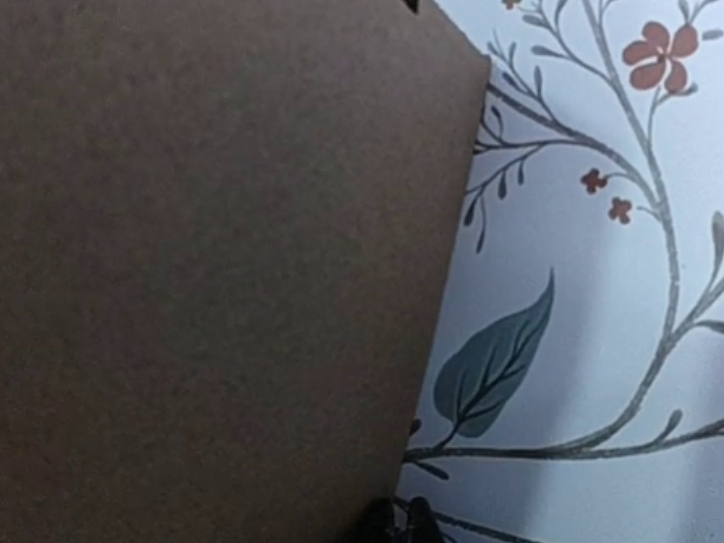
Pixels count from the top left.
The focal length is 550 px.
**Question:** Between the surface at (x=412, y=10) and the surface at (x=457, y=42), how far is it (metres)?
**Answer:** Best guess: 0.014 m.

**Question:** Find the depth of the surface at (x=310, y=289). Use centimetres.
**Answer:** The camera is 6.9 cm from the surface at (x=310, y=289).

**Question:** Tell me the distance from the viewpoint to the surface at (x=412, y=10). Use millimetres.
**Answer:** It's about 72 mm away.

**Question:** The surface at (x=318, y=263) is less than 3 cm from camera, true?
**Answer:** no

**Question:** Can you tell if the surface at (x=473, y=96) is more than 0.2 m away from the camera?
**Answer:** no

